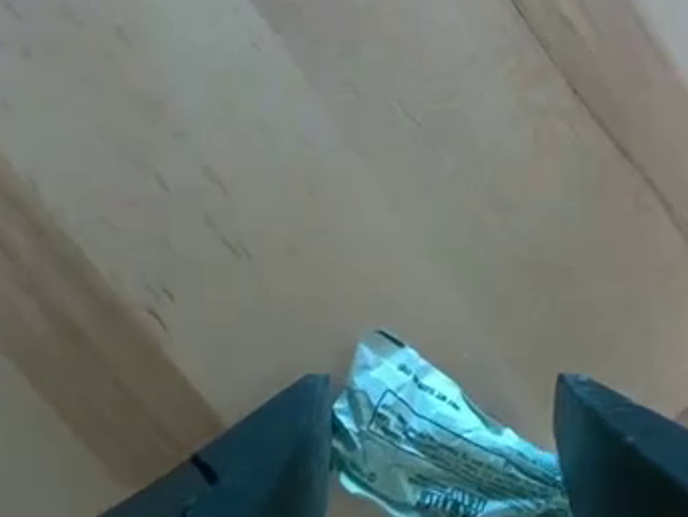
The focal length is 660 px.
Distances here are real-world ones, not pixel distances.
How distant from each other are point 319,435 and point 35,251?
5.1 cm

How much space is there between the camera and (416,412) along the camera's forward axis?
0.103 metres

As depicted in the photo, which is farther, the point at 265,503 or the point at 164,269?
the point at 164,269

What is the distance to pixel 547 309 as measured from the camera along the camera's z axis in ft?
0.367

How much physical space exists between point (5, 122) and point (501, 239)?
0.079m

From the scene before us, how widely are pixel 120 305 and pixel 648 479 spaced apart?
79 millimetres

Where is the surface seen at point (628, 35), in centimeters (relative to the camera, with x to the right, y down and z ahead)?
(4.9, -3.9, 11.2)

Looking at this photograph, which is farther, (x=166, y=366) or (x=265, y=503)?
(x=166, y=366)

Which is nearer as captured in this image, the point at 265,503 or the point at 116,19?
the point at 265,503

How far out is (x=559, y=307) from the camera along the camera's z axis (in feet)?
0.368

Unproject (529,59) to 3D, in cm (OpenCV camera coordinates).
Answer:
(3.1, -3.3, 11.0)

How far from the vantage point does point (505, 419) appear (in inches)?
4.39

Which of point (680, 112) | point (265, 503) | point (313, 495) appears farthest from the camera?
point (680, 112)

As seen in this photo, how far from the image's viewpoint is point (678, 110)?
114 millimetres

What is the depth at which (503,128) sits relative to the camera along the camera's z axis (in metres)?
0.110

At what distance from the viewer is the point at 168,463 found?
0.105 meters

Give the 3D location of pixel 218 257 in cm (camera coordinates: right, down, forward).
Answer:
(-1.9, 0.0, 10.5)

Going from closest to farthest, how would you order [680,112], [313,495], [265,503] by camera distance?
[265,503], [313,495], [680,112]

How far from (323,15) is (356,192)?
28 mm

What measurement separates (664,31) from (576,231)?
0.039 m

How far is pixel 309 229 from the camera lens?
4.21 inches

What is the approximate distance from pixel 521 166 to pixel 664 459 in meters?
0.055

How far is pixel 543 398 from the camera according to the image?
0.112 m
